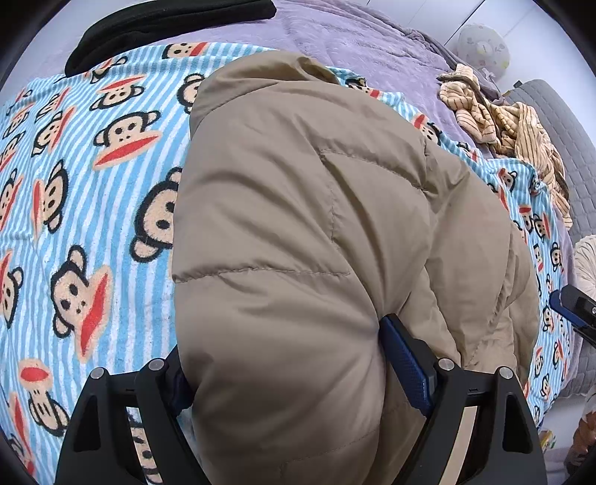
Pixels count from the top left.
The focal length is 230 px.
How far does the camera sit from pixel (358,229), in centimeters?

8.5 cm

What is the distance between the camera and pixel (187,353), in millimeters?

66 mm

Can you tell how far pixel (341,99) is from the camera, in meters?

0.092 m

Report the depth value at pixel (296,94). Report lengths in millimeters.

88 mm

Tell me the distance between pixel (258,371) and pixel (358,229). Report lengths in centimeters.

6.1 cm

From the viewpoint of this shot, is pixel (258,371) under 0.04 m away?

no

